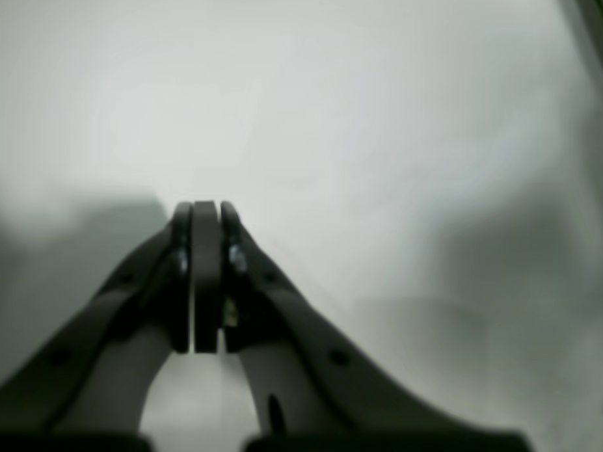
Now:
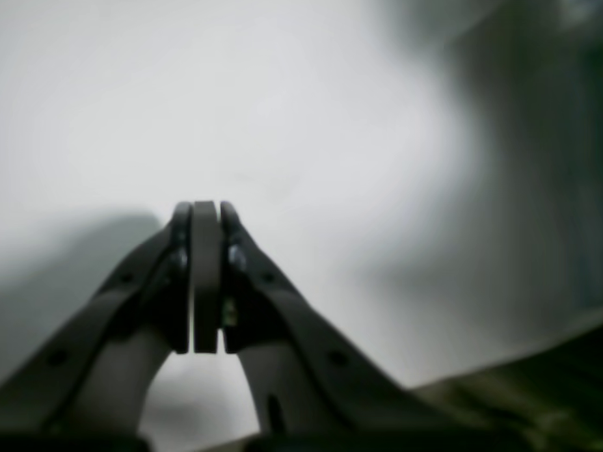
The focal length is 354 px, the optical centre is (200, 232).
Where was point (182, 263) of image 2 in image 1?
on the gripper
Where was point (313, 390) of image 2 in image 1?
on the gripper
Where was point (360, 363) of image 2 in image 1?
on the gripper
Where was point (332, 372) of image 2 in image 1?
on the gripper
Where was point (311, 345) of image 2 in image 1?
on the gripper
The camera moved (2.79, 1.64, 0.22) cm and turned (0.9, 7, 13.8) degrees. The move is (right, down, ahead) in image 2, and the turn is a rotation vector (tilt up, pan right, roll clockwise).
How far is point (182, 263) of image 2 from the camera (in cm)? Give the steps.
Match in image 1: it moves with the camera, so can't triangulate
Depth by eye ≈ 9.5 cm
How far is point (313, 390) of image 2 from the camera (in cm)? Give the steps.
Match in image 1: it moves with the camera, so can't triangulate
Depth by eye ≈ 5.8 cm
